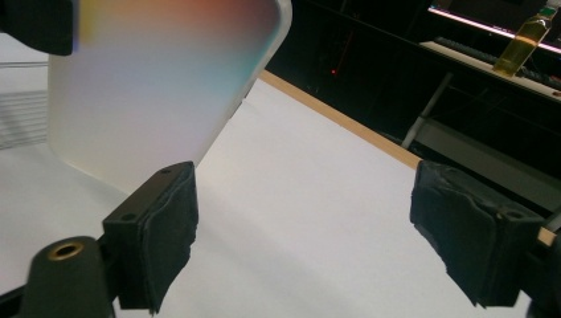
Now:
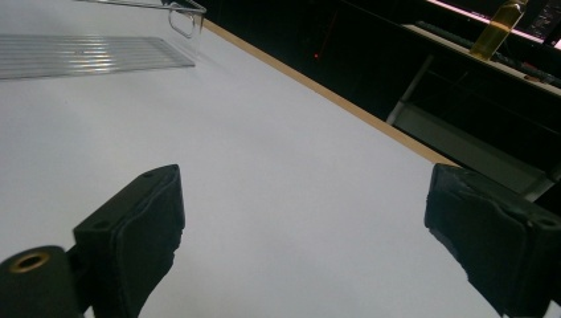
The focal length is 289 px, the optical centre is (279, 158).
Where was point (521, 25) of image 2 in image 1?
[548, 39]
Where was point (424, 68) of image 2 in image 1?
[444, 83]
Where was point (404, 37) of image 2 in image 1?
[422, 56]
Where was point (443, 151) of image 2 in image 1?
[465, 166]
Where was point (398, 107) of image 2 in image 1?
[419, 123]
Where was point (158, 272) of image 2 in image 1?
on the gripper
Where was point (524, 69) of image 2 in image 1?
[552, 83]
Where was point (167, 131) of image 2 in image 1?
[201, 179]
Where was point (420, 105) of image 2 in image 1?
[440, 120]
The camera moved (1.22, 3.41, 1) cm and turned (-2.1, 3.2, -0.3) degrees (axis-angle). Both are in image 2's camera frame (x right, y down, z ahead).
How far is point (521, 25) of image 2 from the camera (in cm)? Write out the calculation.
Same point in image 1: (548, 39)
Lens distortion: small
Without the rotation = (548, 39) rotated by (2.1, -3.2, 0.3) degrees = (524, 34)
Disparity in y = 34 - 25 = 9 px, too small to triangulate
Estimated depth: about 122.3 cm
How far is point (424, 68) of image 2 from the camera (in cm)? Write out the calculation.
Same point in image 1: (444, 83)
Lens distortion: small
Without the rotation = (444, 83) rotated by (2.1, -3.2, 0.3) degrees = (425, 75)
Disparity in y = 75 - 68 = 7 px, too small to triangulate
Estimated depth: about 145.1 cm
